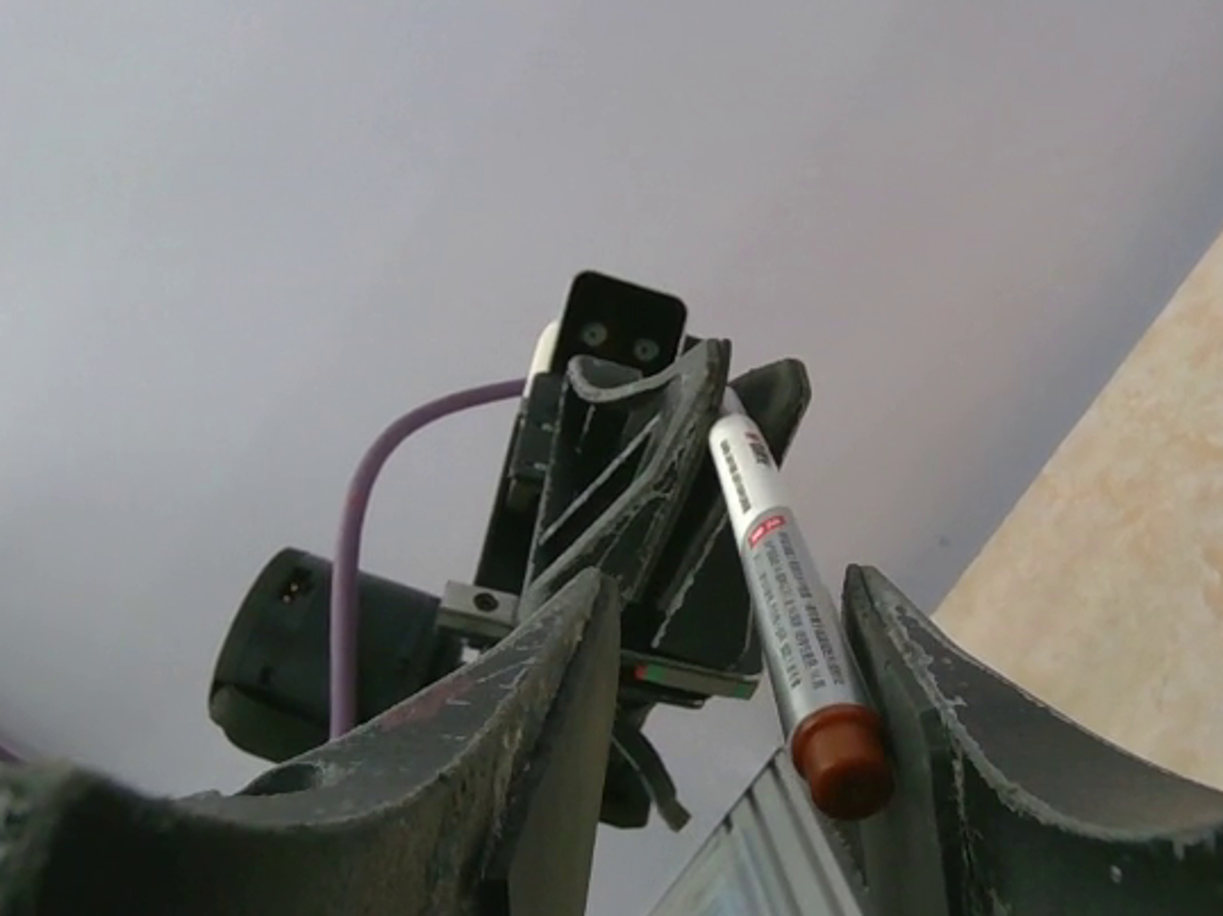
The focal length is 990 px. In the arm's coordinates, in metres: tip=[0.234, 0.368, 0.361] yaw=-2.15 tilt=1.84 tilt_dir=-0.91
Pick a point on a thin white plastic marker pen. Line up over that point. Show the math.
Thin white plastic marker pen: at (833, 726)
Going straight down, the gripper lands: below the image
Error right in the image ≈ 0.017 m
Error up in the image ≈ -0.044 m (measured parallel to the ground, though from here the point appears above the landing spot)
Image right, in the arm's axes = (cos(yaw), sin(yaw)) = (cos(-2.15), sin(-2.15)) = (-0.547, -0.837)
Image up, in the arm's axes = (-sin(yaw), cos(yaw)) = (0.837, -0.547)
Move = error right * image right + error up * image up = 0.017 * (-0.547, -0.837) + (-0.044) * (0.837, -0.547) = (-0.046, 0.010) m
Goal = tip + move = (0.234, 0.368) + (-0.046, 0.010) = (0.188, 0.378) m
Distance to move = sqrt((-0.046)^2 + 0.010^2) = 0.047 m
Lined up before moving (within 0.02 m)? 0.047 >= 0.02, so no
